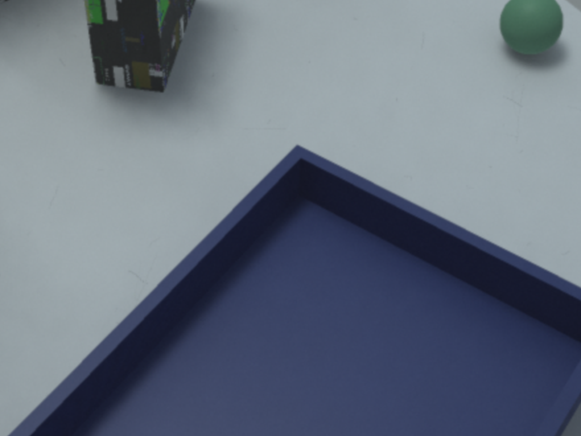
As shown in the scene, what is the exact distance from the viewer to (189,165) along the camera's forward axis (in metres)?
0.627

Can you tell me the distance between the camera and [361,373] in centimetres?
53.3

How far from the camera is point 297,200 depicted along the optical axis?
23.93 inches

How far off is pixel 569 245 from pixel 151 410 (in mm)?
245

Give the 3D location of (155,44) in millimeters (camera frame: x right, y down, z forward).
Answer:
(-79, -101, 639)

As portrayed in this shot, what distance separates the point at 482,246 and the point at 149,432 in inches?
7.41

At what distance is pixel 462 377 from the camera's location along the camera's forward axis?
20.98 inches

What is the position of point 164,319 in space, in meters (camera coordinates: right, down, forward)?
(-0.062, 0.049, 0.534)

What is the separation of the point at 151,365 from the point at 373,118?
21.7cm

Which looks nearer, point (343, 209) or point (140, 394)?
point (140, 394)

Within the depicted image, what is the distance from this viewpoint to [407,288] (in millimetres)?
568

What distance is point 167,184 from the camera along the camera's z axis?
0.617 m

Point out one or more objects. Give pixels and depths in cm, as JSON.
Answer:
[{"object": "ball", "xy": [531, 23], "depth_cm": 67.3}, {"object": "tray", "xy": [303, 390], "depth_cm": 52.5}]

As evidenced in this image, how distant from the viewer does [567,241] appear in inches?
23.52

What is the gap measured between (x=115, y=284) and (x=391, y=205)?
0.149 metres

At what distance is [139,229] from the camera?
59.4 centimetres
